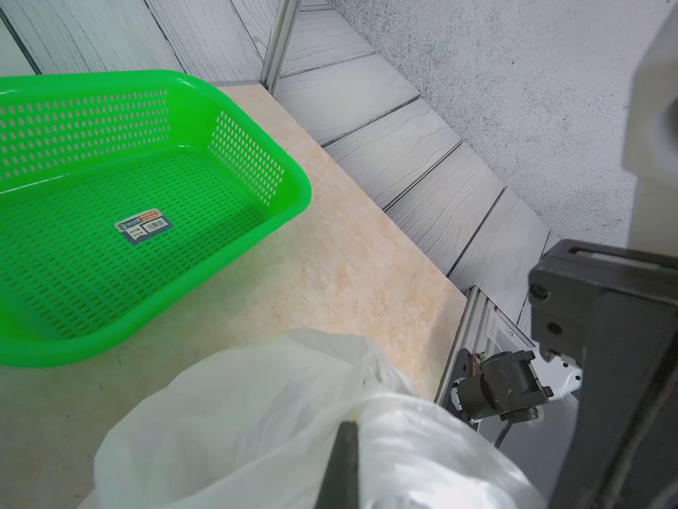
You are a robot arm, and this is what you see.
Judging by depth only, is the spot at x=356, y=173 nearer to the viewer than the spot at x=273, y=206?
Options: No | Yes
No

what is distance of the spot at x=309, y=61 to the camera
Options: 134 cm | 95 cm | 48 cm | 68 cm
68 cm

How far do you reckon the spot at x=356, y=173 is from the spot at x=217, y=79?
Options: 63 cm | 36 cm
36 cm

Okay, the spot at x=305, y=306 versus the spot at x=217, y=79: which one's closer to the camera?
Options: the spot at x=217, y=79 | the spot at x=305, y=306
the spot at x=305, y=306

Give the depth of the spot at x=566, y=303 relative to the camera.
Options: 21 cm | 3 cm | 11 cm | 6 cm
11 cm

